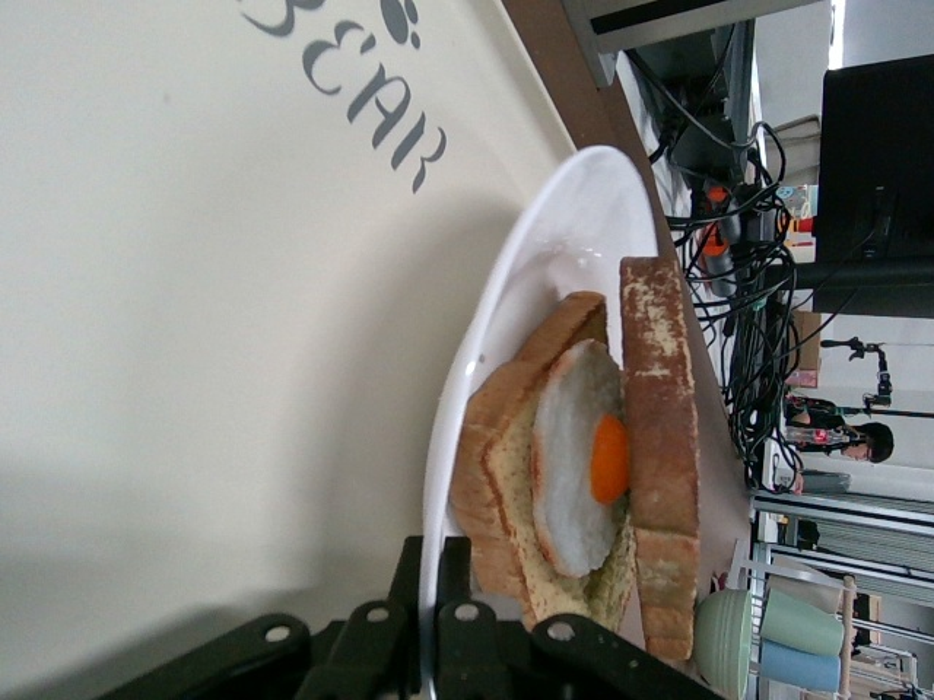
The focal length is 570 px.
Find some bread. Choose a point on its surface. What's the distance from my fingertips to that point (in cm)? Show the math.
Where the fingertips would meet: pixel (436, 570), depth ≈ 16.4 cm
Bread: pixel (657, 358), depth ≈ 15.4 cm
Ahead = object depth - fingertip depth = 15.4 - 16.4 = -1.0 cm
Right of the fingertips ≈ 6.1 cm
Down from the fingertips ≈ -6.2 cm
Straight-line distance = √(ahead² + right² + down²) = √((-1.0)² + 6.1² + (-6.2)²) = 8.8 cm
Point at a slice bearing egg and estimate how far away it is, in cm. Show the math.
Location: (578, 433)
Edges: (579, 343), (579, 576)
Apparent span = 576 - 343 = 233 px
Real span ≈ 7.8 cm
Depth = focal length · real span / apparent span = 570 · 7.8 / 233 = 19.1 cm
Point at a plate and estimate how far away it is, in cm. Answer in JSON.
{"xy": [588, 219], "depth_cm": 21.5}
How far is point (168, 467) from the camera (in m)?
0.114
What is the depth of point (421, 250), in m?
0.184
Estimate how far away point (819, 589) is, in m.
0.902
